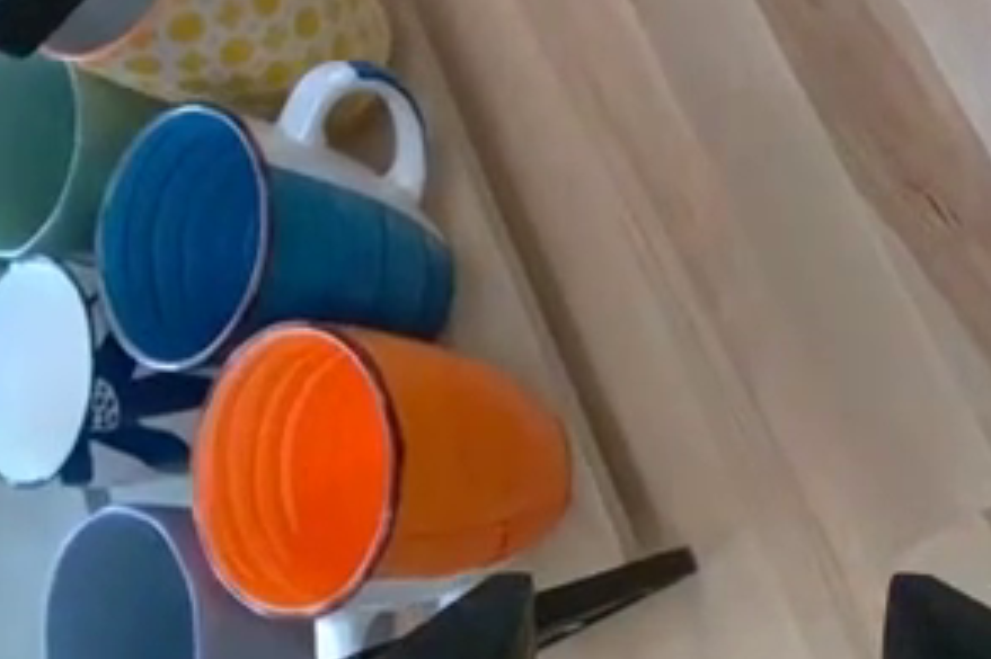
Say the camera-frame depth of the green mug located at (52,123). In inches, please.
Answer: 16.8in.
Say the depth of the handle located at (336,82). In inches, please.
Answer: 13.8in.
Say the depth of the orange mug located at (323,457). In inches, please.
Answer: 14.4in.
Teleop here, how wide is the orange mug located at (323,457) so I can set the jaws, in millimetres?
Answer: 76mm wide.
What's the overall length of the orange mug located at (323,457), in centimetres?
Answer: I make the orange mug located at (323,457) about 12.0cm.
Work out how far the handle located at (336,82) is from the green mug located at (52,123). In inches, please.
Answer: ~6.0in
